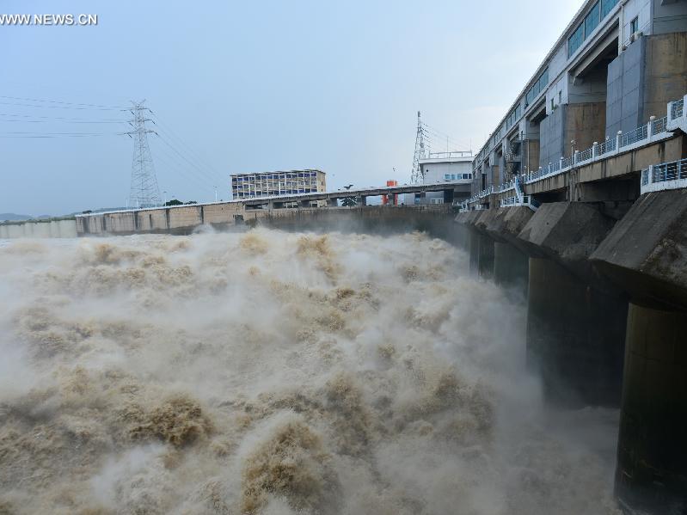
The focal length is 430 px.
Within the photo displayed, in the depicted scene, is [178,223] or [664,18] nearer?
[664,18]

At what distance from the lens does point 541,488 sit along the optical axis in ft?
26.7

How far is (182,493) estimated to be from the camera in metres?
7.72

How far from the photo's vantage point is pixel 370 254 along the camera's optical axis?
31574 mm

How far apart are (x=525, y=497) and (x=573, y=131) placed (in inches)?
569

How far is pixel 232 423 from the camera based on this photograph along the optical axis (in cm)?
985

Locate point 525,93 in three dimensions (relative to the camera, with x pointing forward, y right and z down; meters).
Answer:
(24.79, 10.70, -9.63)

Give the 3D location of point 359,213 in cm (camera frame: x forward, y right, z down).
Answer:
(5122, 199, -528)

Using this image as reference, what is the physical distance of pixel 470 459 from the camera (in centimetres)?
891

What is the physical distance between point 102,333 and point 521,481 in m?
12.1

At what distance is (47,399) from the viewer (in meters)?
9.70

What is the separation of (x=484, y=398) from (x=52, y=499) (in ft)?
32.0

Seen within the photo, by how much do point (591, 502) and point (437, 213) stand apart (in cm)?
4510

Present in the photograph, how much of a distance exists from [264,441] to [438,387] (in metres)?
5.16

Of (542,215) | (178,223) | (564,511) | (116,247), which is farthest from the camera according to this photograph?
(178,223)

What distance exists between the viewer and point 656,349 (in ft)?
20.9

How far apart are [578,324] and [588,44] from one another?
10.1 meters

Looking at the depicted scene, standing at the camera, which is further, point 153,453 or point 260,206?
point 260,206

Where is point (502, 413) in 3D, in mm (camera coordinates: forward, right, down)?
(11054, 4158, 4083)

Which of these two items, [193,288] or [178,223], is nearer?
[193,288]

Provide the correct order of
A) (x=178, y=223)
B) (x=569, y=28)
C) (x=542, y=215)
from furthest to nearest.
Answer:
(x=178, y=223), (x=569, y=28), (x=542, y=215)

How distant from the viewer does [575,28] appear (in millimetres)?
16276

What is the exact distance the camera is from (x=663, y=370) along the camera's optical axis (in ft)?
20.7
